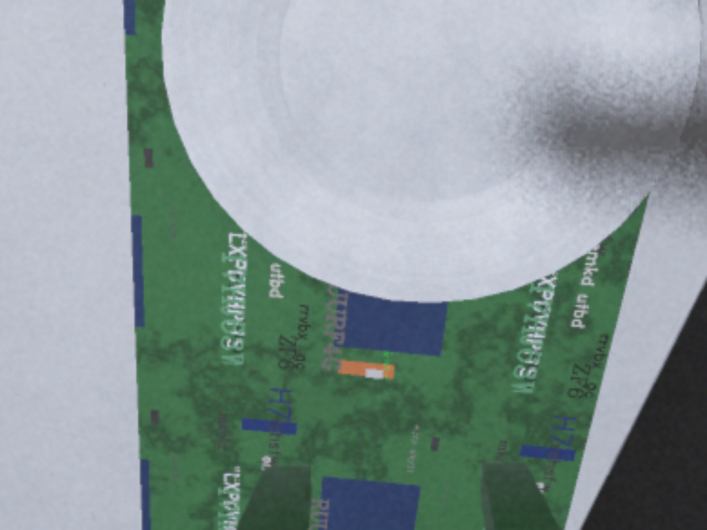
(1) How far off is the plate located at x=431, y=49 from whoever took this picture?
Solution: Maybe 0.409 m.
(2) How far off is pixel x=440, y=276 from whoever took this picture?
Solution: Maybe 0.452 m.
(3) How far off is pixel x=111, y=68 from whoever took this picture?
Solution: Maybe 0.427 m.
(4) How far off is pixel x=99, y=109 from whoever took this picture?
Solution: Maybe 0.437 m.
